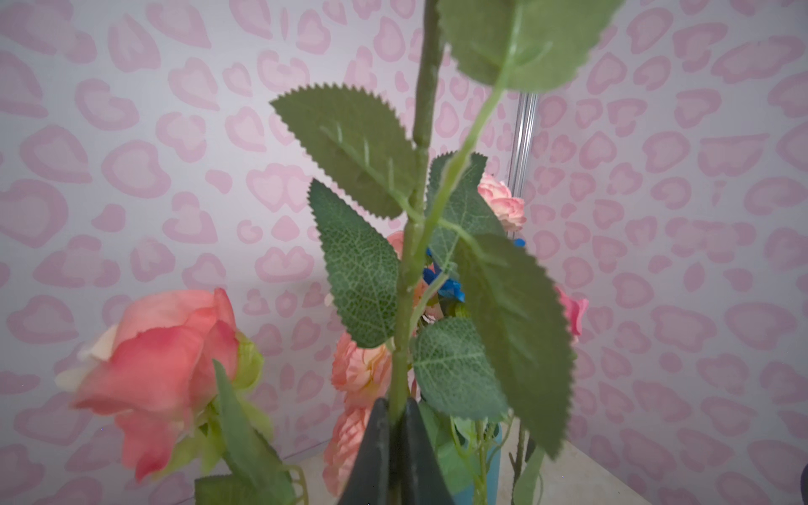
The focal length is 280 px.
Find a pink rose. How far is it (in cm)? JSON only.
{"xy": [147, 379], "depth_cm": 11.7}
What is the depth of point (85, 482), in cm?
41.7
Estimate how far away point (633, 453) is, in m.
0.607
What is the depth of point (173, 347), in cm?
12.8
